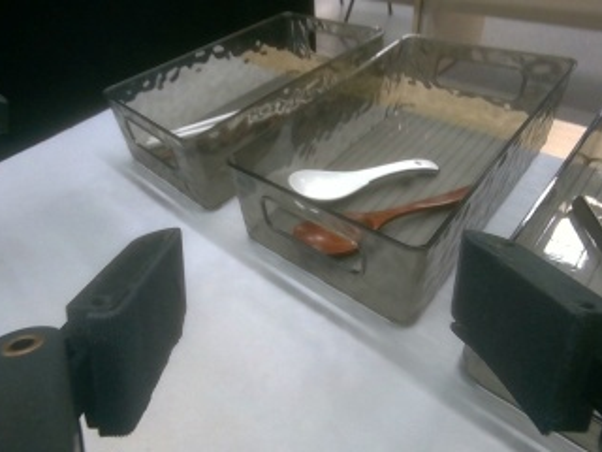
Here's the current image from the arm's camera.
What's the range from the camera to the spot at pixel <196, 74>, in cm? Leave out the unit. 45.4
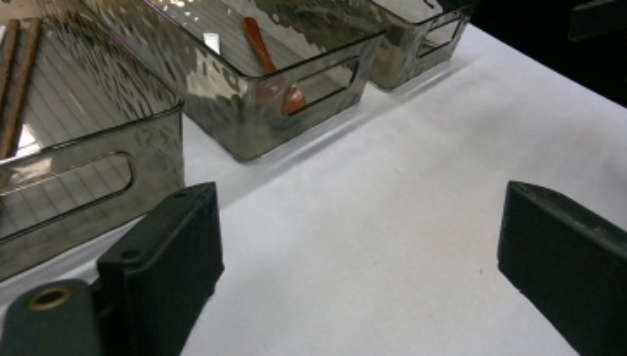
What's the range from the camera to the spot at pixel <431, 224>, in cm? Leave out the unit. 28.3
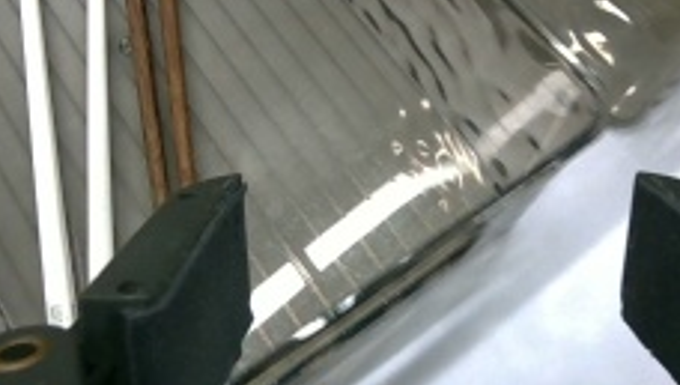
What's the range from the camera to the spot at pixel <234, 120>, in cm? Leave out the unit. 22.1
